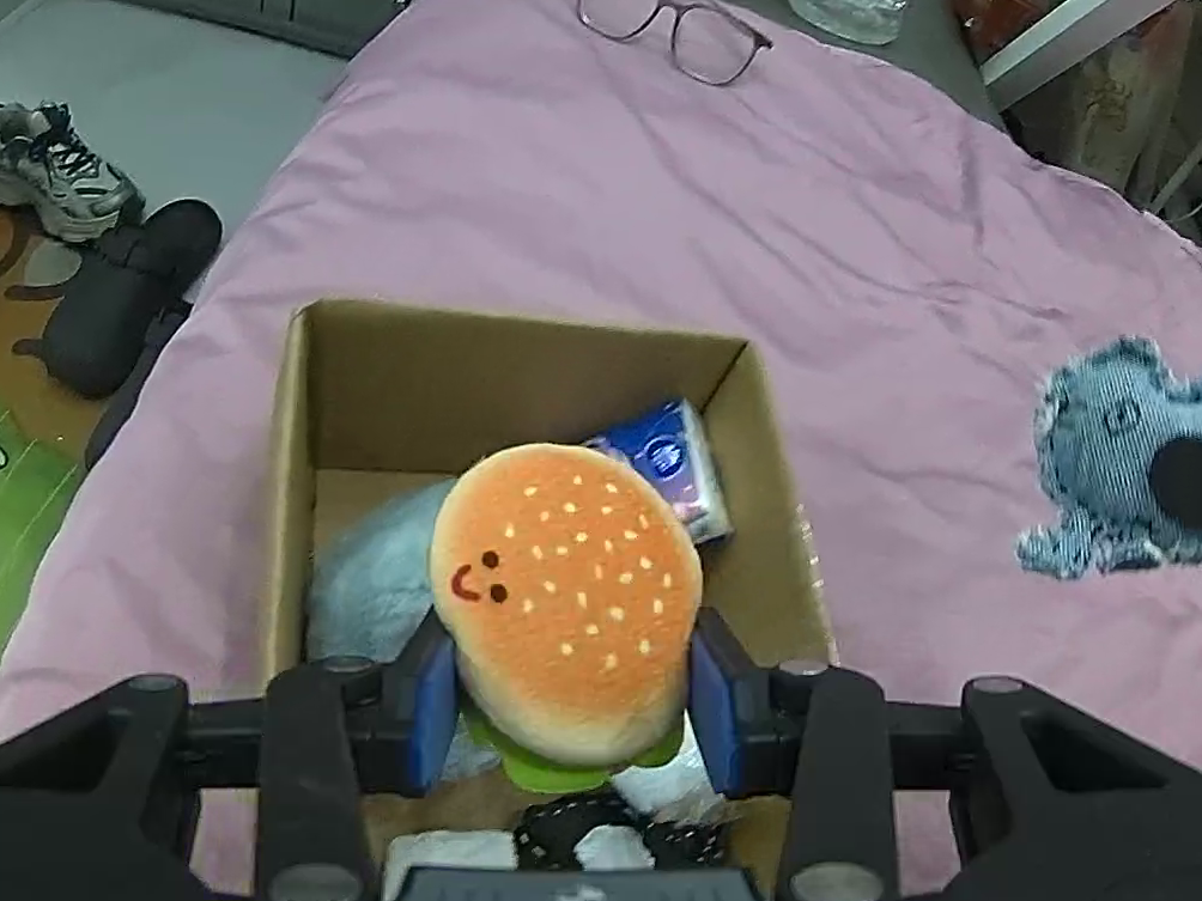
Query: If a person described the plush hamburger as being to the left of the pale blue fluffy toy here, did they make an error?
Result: yes
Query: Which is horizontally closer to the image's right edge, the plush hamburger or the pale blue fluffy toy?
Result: the plush hamburger
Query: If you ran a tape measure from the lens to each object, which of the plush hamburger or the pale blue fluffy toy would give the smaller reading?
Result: the plush hamburger
